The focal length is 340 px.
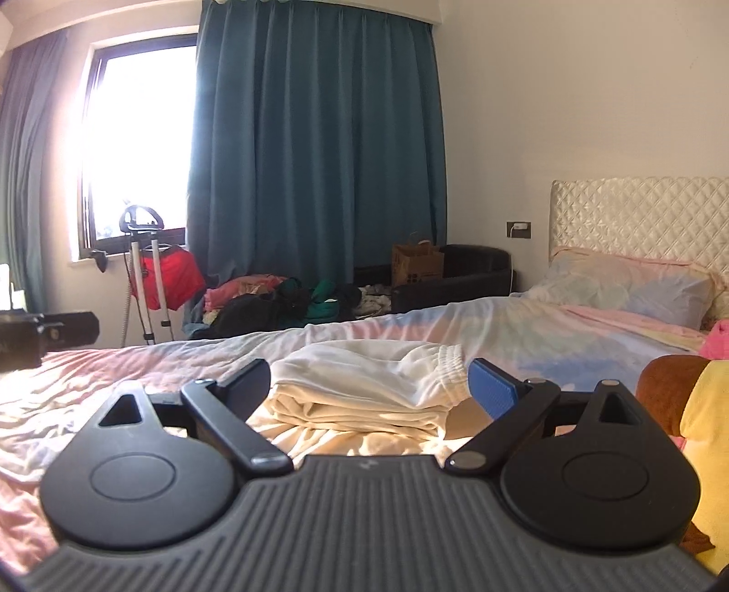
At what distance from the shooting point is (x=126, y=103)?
149.0 centimetres

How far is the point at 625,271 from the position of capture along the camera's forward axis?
0.901m

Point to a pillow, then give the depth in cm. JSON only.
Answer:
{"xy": [624, 287], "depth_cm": 84.3}

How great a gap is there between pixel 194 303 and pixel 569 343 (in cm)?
161.0

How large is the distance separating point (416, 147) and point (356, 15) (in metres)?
1.051

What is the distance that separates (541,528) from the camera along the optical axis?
3.7 cm

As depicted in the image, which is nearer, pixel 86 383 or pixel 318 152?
pixel 86 383

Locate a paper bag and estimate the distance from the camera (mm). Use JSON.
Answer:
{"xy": [417, 264], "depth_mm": 1846}

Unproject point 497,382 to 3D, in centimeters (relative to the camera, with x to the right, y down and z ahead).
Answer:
(4.1, 3.2, 10.3)

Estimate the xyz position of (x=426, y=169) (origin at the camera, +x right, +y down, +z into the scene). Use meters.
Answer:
(0.355, -0.751, 2.119)

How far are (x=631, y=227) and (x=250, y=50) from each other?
2101 millimetres

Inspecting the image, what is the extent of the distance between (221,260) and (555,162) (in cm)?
173.4

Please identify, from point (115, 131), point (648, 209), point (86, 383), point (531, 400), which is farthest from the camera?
point (115, 131)

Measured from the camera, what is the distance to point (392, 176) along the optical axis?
2038 millimetres

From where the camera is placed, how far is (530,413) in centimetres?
7.3

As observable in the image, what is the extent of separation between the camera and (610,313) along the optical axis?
0.790 m

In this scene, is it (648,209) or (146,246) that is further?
(146,246)

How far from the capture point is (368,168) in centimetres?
197.0

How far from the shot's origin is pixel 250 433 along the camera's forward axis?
0.214 ft
